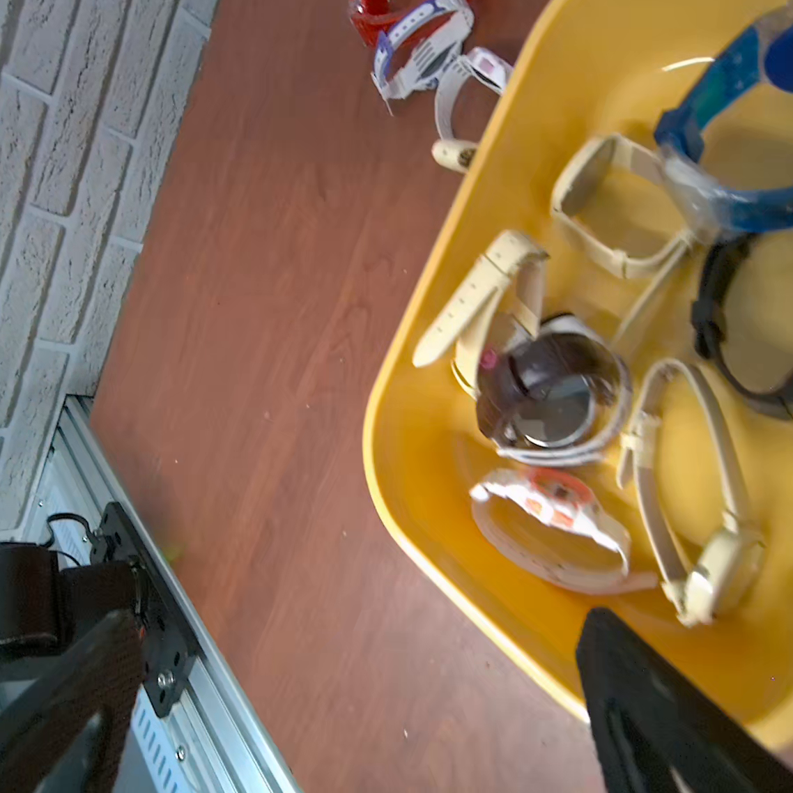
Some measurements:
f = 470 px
gap between jaw tips and the cream strap @ (512, 259)?
Options: 137 mm | 87 mm
Answer: 137 mm
